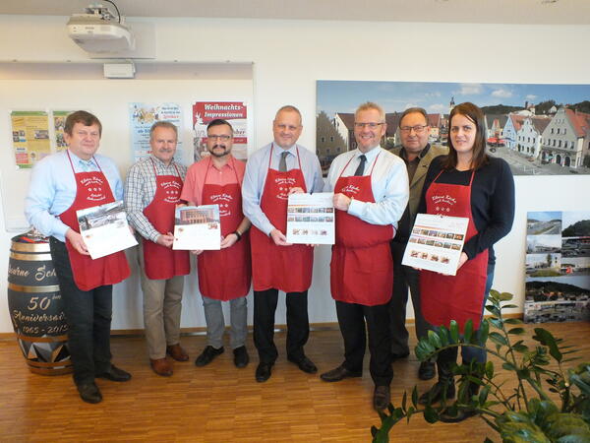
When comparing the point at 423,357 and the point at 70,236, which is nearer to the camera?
the point at 423,357

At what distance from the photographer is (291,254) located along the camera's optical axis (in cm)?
250

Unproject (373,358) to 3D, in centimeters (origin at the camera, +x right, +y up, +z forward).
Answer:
(49, -87, 240)

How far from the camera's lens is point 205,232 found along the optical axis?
2.47 meters

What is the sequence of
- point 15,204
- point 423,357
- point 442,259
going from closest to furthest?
point 423,357 < point 442,259 < point 15,204

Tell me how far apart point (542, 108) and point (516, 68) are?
1.38 ft

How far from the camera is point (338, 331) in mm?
3418

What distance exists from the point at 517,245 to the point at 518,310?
0.64 meters

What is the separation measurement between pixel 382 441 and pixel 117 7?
3.11 meters

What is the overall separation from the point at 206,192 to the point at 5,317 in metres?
2.23

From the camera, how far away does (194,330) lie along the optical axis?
339 centimetres

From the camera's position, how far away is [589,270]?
354 cm

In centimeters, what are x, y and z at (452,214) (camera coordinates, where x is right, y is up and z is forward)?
(83, 4, 200)

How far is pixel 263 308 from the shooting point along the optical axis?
2.61 m

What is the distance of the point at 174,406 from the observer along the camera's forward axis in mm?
2365

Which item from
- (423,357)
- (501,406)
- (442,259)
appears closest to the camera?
(423,357)

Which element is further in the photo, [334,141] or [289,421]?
[334,141]

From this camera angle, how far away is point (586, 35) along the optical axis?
328cm

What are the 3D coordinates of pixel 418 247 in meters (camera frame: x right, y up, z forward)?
(0.66, -0.14, 2.05)

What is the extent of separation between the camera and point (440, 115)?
3240mm

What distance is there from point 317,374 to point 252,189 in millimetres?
1379

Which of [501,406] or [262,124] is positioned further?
[262,124]

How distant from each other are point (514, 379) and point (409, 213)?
1.36 m
